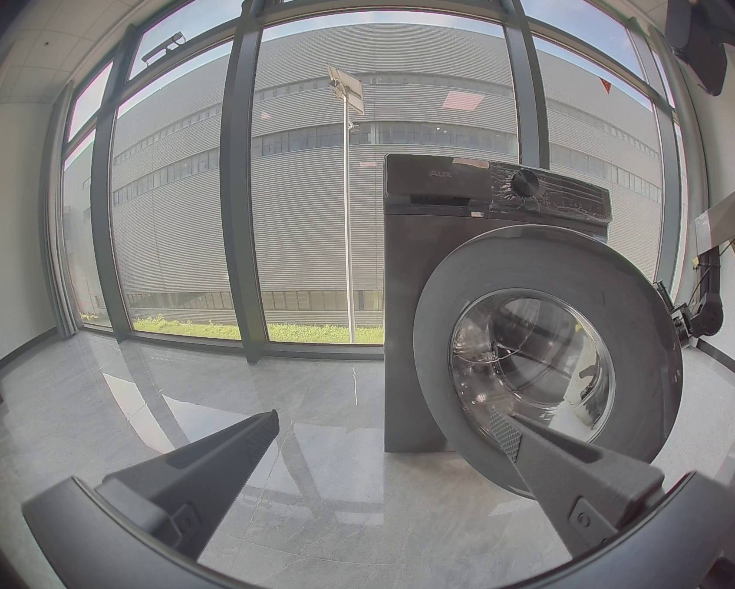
Question: Quick one: depth of point 174,337?
Answer: Roughly 137.0 cm

Question: I'm checking: point 553,188 further than 20 cm from the camera?
Answer: Yes

Question: How far does point 199,204 lie from the point of view of this shot?
Answer: Roughly 108.8 cm

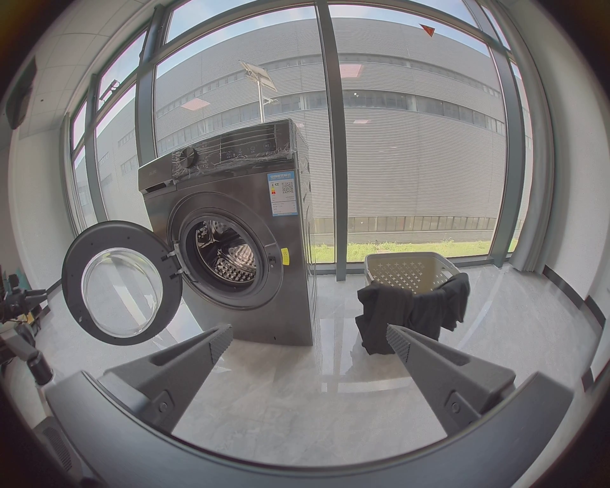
Question: Quick one: depth of point 294,302?
Answer: Roughly 55.2 cm

Question: I'm checking: point 440,180 further than 40 cm from the camera?
Answer: Yes

Question: How far does point 352,383 lie from the point of view of this shot?
Answer: Roughly 50.3 cm

